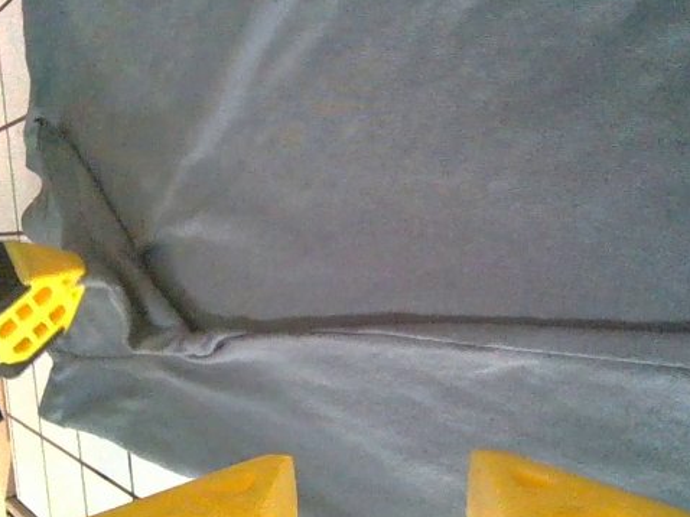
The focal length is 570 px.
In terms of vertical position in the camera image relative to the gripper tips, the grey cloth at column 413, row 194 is further up.
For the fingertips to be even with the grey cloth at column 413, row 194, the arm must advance 0.14 m.
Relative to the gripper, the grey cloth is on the right.
